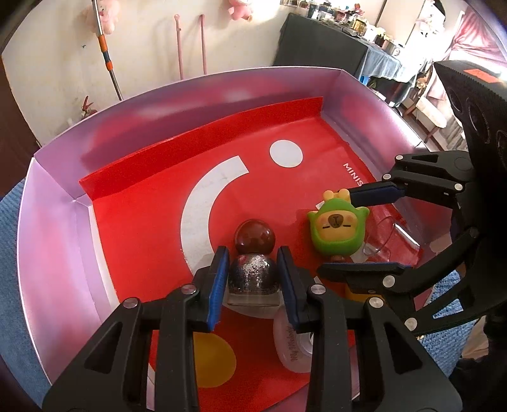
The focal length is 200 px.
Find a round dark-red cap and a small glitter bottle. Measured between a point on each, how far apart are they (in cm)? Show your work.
Round dark-red cap: pixel (254, 236), depth: about 11.7 cm
Small glitter bottle: pixel (253, 276), depth: about 10.2 cm
Offset in the image plane: about 2.0 cm
Depth offset = 11.7 - 10.2 = 1.5 cm
Distance = sqrt(offset in the image plane^2 + depth offset^2) = sqrt(2.0^2 + 1.5^2) = 2.5 cm
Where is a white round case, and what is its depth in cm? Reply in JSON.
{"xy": [293, 345], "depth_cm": 8.5}
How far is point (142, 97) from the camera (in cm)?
10.3
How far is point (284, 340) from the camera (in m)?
0.09
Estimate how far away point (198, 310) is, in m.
0.07
